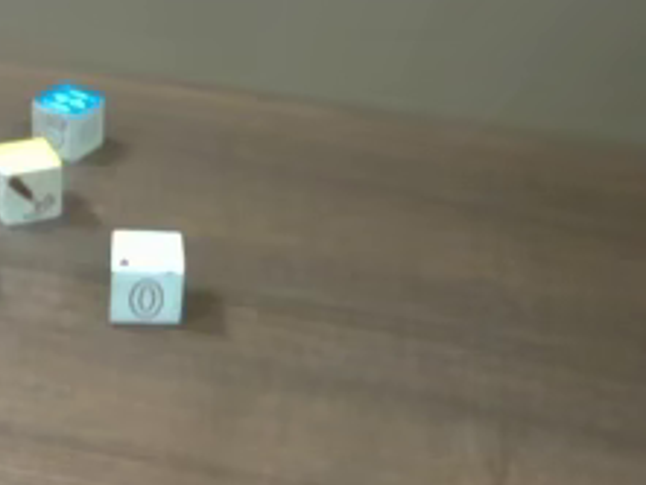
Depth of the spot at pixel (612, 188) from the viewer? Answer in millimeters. 580 mm
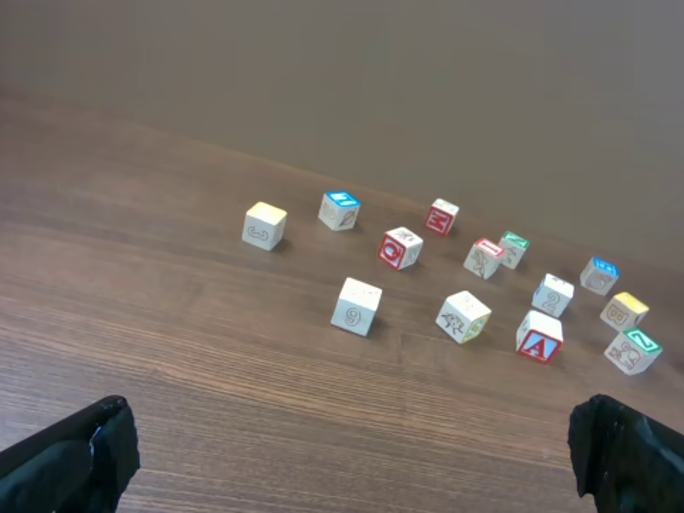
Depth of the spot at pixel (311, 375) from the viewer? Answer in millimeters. 319 mm
